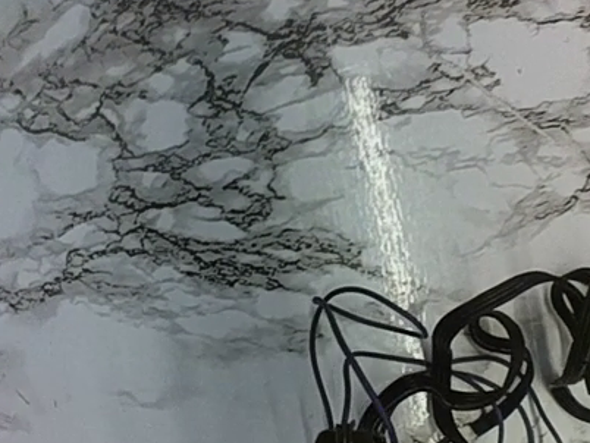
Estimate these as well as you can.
pixel (x=534, y=163) distance to camera = 178mm
pixel (x=373, y=56) depth from viewpoint = 187mm
camera depth of pixel (x=458, y=245) = 177mm
pixel (x=354, y=129) z-depth = 185mm
pixel (x=524, y=123) depth from viewpoint = 180mm
estimated 3D distance, pixel (x=373, y=56) to pixel (x=524, y=123) = 67mm
